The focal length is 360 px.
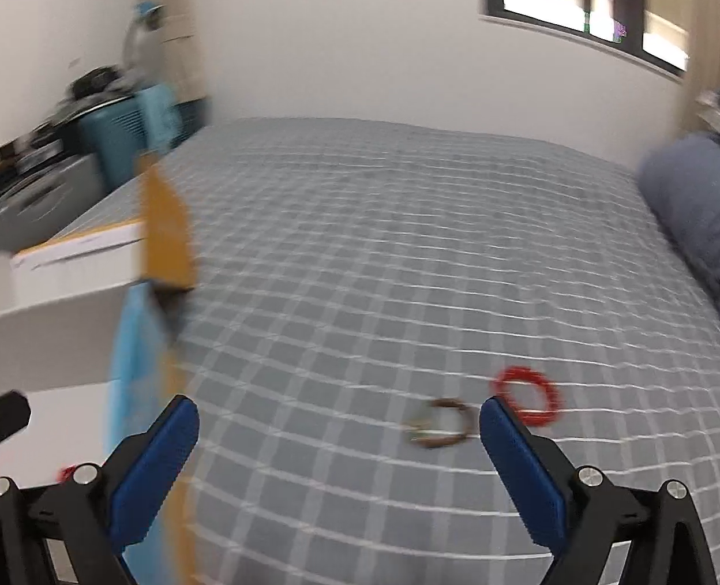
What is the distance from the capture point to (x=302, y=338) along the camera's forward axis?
38.6 cm

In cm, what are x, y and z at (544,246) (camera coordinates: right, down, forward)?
(33.6, -8.5, 58.2)

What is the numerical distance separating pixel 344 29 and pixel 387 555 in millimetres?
1225

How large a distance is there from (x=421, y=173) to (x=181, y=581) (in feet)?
2.803

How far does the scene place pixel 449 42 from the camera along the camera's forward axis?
0.847 m

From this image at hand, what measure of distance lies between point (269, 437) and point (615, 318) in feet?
1.589

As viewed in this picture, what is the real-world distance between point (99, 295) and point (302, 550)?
26.1 centimetres

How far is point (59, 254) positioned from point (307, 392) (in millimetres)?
451

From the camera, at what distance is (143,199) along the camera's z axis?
0.263m

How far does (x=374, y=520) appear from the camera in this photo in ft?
0.742

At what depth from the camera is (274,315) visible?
0.415 meters

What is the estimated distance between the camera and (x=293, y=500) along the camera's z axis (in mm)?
238

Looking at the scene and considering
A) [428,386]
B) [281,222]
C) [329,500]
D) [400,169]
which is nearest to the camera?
[329,500]

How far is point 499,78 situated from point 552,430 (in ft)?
3.277

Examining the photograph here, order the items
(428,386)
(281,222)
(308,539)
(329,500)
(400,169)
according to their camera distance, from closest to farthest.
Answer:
(308,539)
(329,500)
(428,386)
(281,222)
(400,169)

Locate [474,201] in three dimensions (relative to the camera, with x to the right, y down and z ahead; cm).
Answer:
(24.5, -19.5, 71.5)

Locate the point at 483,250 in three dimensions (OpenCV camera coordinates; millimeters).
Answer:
(205, -71, 563)

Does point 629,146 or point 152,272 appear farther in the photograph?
point 629,146

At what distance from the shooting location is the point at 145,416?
208mm

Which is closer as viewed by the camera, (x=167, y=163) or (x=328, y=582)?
(x=328, y=582)

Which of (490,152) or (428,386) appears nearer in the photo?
(428,386)

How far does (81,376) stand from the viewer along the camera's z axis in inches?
11.21

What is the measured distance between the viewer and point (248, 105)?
111.1cm
